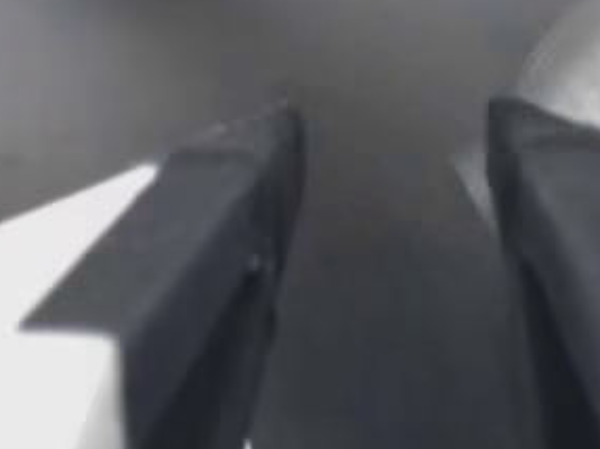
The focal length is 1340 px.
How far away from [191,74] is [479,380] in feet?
0.611

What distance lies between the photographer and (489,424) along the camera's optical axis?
393 millimetres

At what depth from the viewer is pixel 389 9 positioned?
1.647 ft

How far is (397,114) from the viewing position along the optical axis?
47.2 cm

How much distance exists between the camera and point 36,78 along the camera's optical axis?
1.816 feet

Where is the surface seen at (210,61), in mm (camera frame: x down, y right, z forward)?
(-64, -35, 521)

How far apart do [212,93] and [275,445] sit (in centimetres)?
15.5

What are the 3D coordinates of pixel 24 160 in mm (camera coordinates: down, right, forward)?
(-25, -108, 528)

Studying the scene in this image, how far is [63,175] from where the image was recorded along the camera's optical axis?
0.515 metres

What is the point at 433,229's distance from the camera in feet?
1.438

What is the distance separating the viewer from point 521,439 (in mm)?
386

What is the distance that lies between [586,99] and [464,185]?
0.055 metres

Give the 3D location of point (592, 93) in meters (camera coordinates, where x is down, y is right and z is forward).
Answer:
(-0.040, 0.090, 0.408)

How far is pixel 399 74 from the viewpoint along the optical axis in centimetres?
48.1

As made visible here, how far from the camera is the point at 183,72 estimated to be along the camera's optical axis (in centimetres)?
52.4
